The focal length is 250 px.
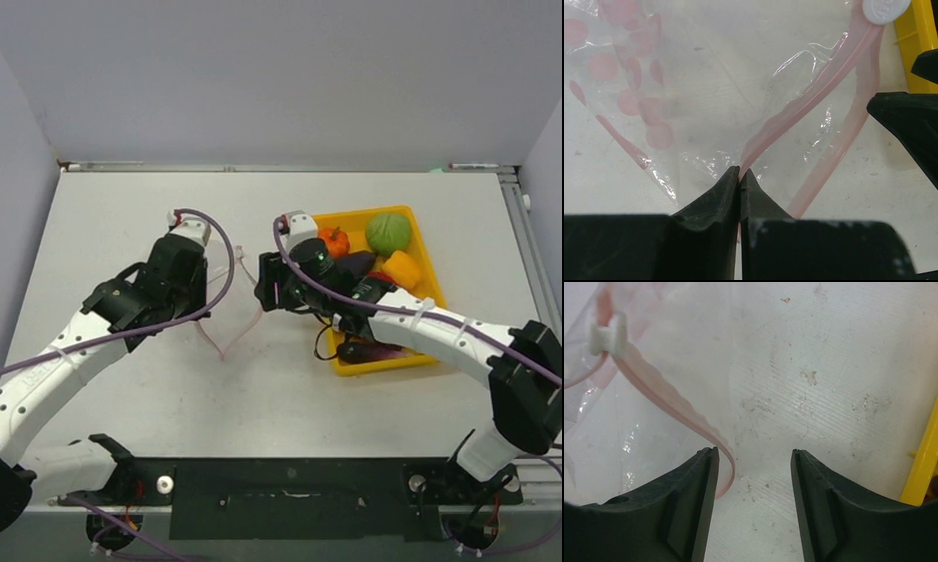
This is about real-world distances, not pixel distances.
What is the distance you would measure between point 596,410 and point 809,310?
312mm

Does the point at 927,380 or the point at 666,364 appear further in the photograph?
the point at 666,364

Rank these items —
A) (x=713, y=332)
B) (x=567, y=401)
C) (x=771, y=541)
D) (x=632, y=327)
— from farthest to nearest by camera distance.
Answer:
(x=567, y=401) → (x=632, y=327) → (x=713, y=332) → (x=771, y=541)

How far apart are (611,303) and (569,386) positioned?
0.136 m

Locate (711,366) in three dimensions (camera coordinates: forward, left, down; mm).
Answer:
(310, 48, -67)

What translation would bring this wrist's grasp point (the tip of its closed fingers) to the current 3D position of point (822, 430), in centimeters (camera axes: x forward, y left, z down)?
(11.6, -7.4, -0.9)

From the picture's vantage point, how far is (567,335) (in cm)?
38.6

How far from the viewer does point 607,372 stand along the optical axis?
1.176ft

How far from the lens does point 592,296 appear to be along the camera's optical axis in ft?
1.233

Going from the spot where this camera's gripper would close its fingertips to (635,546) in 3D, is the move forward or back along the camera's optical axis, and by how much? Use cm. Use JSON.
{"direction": "back", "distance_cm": 9.0}

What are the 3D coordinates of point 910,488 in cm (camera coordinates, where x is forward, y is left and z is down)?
(18.4, -11.9, 5.0)

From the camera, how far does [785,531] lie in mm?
269

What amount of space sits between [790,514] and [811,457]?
167 millimetres

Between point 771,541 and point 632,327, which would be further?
point 632,327

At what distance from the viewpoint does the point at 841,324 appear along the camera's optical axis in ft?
0.879

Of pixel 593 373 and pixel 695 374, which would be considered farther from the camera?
pixel 593 373

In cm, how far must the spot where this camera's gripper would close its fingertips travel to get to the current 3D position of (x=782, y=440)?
13.2

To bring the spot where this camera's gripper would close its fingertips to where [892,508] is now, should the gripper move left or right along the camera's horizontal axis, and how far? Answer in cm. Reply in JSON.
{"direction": "right", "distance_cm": 3.2}

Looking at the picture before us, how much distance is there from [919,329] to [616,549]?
0.298 metres

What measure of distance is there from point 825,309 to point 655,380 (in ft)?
0.737

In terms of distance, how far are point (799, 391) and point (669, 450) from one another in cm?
17.5

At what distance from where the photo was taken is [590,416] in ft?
1.183

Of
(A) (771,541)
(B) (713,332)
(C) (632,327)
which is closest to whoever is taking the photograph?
(A) (771,541)

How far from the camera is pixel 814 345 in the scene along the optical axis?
0.901ft

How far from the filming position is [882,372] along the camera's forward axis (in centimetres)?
25.2

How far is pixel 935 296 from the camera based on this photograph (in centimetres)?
24.3

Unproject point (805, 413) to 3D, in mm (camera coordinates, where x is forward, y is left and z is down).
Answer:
(272, -58, -9)
